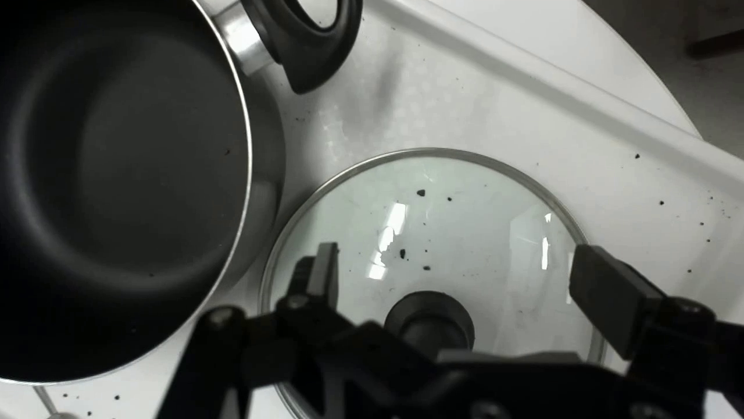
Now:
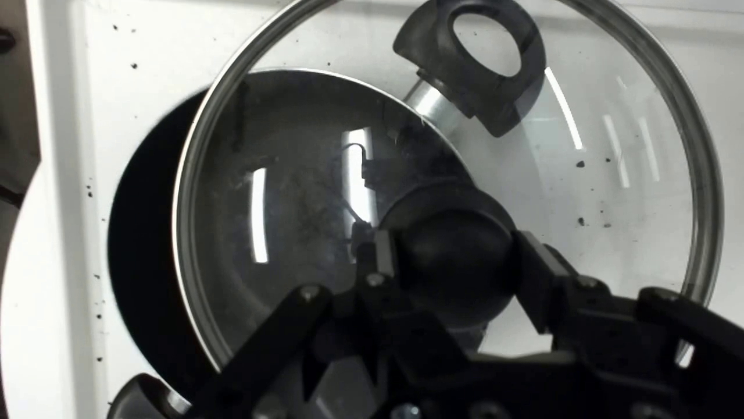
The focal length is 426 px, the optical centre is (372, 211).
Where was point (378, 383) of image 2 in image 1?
on the gripper
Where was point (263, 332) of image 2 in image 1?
on the gripper
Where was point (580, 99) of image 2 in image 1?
[442, 124]
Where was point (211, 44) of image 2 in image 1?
out of view
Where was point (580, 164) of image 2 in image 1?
[422, 191]
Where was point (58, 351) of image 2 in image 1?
out of view
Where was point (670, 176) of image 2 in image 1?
[505, 239]
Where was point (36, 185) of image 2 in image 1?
out of view
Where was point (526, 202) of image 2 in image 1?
[356, 210]
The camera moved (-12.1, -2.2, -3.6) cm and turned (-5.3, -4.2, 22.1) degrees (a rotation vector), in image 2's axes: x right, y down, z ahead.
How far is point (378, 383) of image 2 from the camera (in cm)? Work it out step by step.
Same point in image 1: it moves with the camera, so can't triangulate
Depth by eye: about 11.3 cm
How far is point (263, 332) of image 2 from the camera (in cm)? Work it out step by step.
Same point in image 1: it moves with the camera, so can't triangulate
Depth by eye: about 10.2 cm
